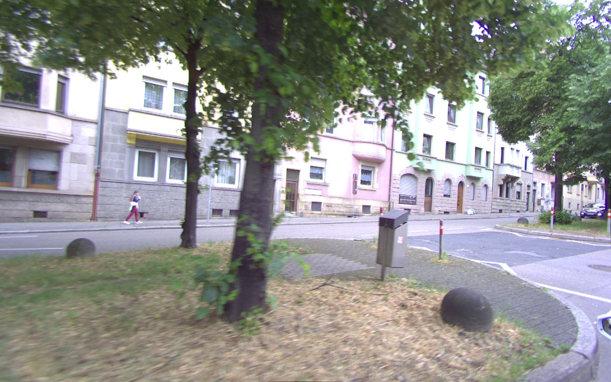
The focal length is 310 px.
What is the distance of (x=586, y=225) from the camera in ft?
48.6

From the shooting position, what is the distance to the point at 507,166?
105ft

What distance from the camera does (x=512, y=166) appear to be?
32583 millimetres

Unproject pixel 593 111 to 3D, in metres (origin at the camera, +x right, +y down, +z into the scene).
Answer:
(12.80, -3.52, 14.05)

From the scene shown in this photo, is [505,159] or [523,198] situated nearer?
[505,159]

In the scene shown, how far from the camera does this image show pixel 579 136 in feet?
44.5

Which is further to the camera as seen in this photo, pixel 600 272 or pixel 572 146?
pixel 572 146

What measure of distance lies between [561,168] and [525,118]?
3473 millimetres

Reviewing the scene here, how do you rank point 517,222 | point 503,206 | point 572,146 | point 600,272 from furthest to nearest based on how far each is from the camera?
point 503,206
point 517,222
point 572,146
point 600,272

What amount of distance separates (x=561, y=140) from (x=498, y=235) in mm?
6955

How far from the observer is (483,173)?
102ft

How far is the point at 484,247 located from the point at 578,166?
917 cm

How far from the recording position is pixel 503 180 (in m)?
33.6

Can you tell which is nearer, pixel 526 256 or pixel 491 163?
pixel 526 256

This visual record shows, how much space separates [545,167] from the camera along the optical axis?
14738 mm

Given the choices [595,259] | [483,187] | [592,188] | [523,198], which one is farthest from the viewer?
[592,188]

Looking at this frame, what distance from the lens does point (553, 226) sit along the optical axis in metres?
14.3

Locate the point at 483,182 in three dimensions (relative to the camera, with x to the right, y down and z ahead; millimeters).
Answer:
(17357, -1046, 30993)

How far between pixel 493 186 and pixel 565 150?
62.0 ft

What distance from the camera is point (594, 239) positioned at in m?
11.1

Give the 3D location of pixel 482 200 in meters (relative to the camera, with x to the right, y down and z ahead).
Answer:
(17.28, 0.71, 30.97)

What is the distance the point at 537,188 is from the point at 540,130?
27404 mm

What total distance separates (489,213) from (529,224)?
544 inches
